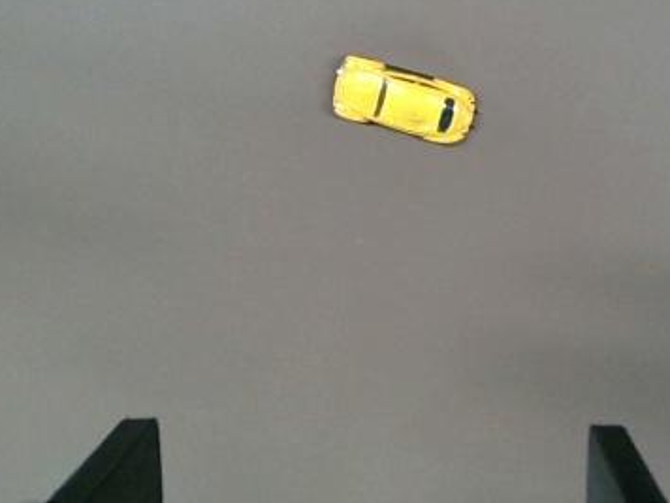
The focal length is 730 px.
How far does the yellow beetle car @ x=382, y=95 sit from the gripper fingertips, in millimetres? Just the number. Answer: 387
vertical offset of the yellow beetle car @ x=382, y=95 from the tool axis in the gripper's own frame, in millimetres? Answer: up: 74
